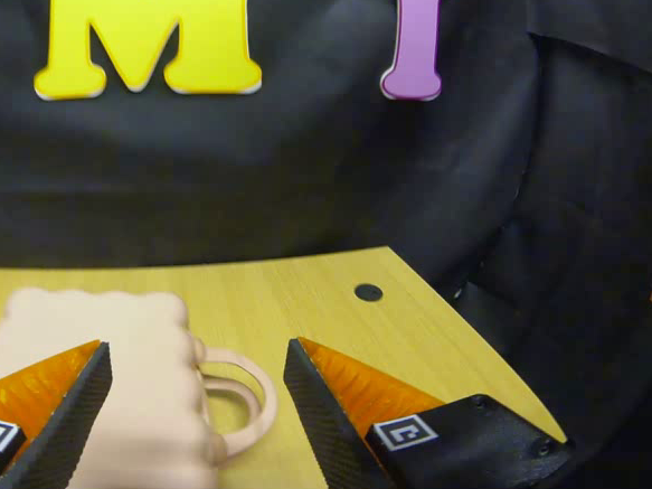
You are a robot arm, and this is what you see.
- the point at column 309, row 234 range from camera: 0.664 m.
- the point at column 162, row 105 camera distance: 0.427 m.
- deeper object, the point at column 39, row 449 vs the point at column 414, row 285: The point at column 414, row 285.
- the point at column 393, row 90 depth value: 0.558 m.
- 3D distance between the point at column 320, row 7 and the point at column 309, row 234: 0.444 m.
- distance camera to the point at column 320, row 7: 0.438 m.
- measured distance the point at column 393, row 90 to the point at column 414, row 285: 0.392 m.
